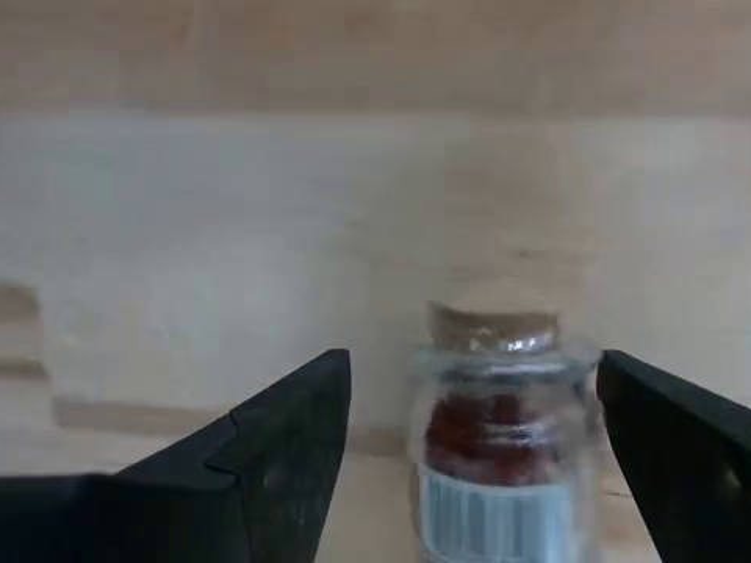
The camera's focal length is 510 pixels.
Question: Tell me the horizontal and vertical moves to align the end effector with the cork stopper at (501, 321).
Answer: right 0.7 cm; up 0.3 cm

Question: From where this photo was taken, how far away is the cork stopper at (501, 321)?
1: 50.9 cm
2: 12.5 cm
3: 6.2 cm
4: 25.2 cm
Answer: 2

